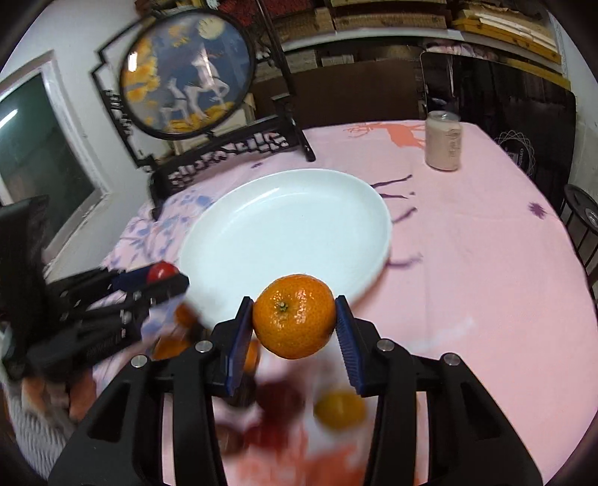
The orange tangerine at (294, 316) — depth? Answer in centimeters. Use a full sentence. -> The range from the camera to the orange tangerine at (294, 316) is 10.1 centimeters.
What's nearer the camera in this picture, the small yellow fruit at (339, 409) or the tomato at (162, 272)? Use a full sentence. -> The small yellow fruit at (339, 409) and the tomato at (162, 272) differ in depth, and the closer of them is the small yellow fruit.
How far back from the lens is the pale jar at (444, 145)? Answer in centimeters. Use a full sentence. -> In camera coordinates, the pale jar at (444, 145) has a depth of 27.3 centimeters.
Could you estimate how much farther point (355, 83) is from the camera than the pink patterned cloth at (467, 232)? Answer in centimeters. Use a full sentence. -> With the pink patterned cloth at (467, 232) set to zero depth, point (355, 83) sits at 62.8 centimeters.
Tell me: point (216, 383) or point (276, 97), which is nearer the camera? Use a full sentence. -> Of the two, point (216, 383) and point (276, 97), the one nearest the camera is point (216, 383).
